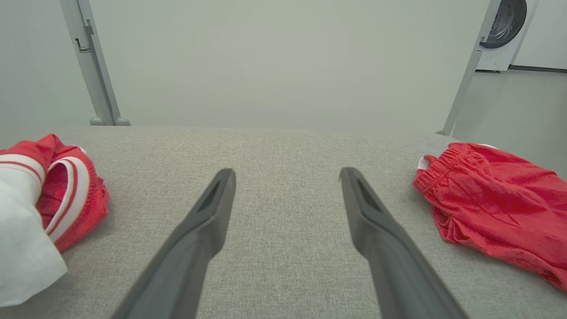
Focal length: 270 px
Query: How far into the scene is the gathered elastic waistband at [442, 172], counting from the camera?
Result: Depth: 0.267 m.
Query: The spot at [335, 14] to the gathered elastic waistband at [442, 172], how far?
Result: My estimate is 0.484 m.
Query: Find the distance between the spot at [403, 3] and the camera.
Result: The camera is 0.595 m from the spot at [403, 3].
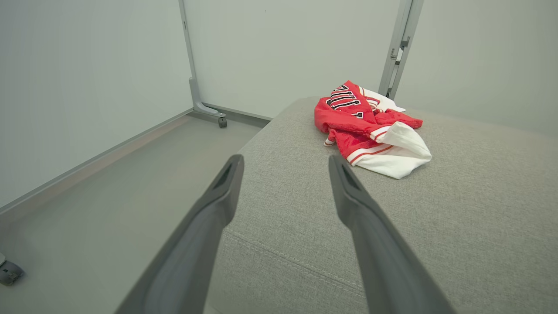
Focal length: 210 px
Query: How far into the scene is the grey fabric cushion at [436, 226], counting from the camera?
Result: Depth: 0.237 m.
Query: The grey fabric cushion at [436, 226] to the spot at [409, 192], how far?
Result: My estimate is 0.050 m.
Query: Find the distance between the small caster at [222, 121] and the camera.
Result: The camera is 1.080 m from the small caster at [222, 121].
